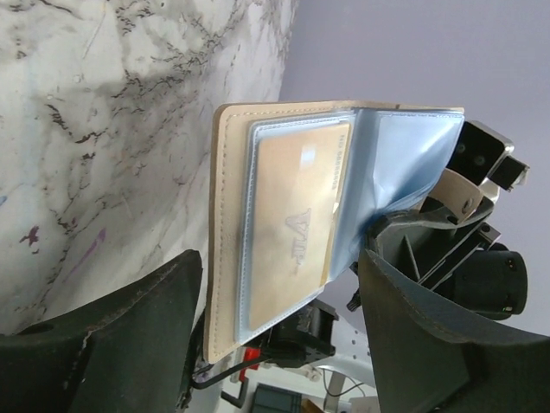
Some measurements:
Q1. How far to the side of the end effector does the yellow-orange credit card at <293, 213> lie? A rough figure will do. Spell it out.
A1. Six millimetres right

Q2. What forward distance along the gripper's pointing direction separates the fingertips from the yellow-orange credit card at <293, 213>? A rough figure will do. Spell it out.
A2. Twenty-one millimetres

